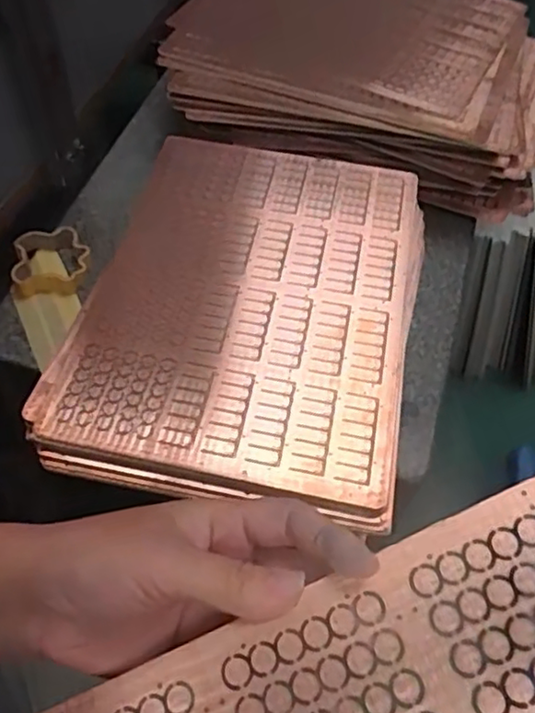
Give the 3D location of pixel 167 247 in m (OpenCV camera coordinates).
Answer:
(-0.088, -0.096, 0.555)

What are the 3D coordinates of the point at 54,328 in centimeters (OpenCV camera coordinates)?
(-20.5, -2.8, 61.3)

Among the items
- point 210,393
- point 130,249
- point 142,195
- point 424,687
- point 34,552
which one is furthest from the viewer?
point 142,195

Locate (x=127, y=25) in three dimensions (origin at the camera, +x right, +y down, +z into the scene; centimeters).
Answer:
(-17.5, -41.3, 78.7)

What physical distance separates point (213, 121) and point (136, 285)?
8.53 inches

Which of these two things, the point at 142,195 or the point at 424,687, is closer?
the point at 424,687

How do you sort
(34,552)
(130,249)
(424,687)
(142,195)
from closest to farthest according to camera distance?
(424,687) → (34,552) → (130,249) → (142,195)

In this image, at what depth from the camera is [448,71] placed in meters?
0.647

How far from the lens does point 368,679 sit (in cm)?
24.0

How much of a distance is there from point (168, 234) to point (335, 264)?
149mm

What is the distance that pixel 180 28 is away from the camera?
68.0 cm

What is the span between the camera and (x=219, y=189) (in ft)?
1.904

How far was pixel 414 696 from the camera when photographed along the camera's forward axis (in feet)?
0.772

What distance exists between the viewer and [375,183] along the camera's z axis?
0.590 metres

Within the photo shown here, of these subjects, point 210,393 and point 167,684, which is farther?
point 210,393

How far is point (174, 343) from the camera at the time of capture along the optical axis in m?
0.486

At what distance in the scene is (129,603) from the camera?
0.829 feet

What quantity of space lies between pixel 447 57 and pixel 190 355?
0.424 m

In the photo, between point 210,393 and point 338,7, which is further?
point 338,7

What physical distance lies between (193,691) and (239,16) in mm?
684

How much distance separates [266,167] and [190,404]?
0.847ft

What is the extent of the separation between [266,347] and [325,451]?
0.305 feet

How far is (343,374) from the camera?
0.477 meters
